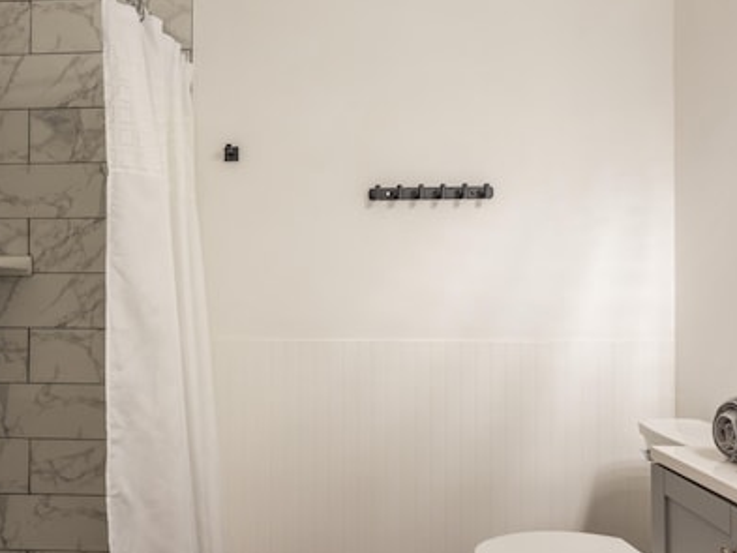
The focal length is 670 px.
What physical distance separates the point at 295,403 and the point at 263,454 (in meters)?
0.20

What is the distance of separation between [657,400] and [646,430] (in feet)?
1.19

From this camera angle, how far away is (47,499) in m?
2.23

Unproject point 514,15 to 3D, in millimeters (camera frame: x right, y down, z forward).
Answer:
(475, -858, 2316)

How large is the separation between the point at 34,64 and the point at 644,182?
212 cm

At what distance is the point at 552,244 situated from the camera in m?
2.30

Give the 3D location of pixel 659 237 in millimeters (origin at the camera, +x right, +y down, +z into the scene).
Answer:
(949, -126, 2319)

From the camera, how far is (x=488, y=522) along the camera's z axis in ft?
7.33

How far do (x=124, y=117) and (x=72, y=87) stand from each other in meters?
0.82

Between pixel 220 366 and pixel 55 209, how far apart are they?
2.64 feet

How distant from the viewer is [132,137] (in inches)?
65.7

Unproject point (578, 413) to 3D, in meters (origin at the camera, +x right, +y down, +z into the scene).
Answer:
(0.69, 0.45, 2.27)

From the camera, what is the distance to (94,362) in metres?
2.27

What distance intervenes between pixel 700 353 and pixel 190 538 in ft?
5.34

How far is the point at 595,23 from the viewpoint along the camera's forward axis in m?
2.32

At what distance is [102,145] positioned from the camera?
231cm

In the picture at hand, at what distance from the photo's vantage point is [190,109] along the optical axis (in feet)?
7.12

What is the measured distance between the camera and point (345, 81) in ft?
7.53
